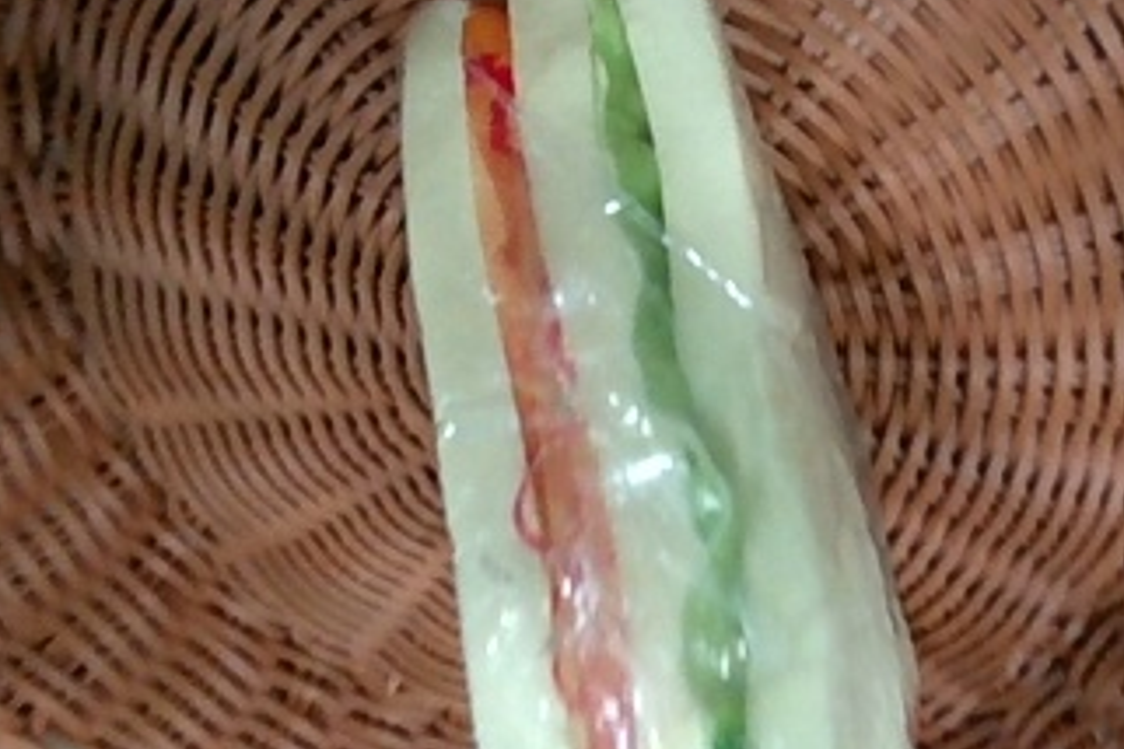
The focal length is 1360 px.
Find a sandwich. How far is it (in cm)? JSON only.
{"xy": [649, 519], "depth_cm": 17.3}
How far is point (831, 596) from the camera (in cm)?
17.7
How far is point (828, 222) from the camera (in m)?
0.227
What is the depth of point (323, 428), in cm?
26.7
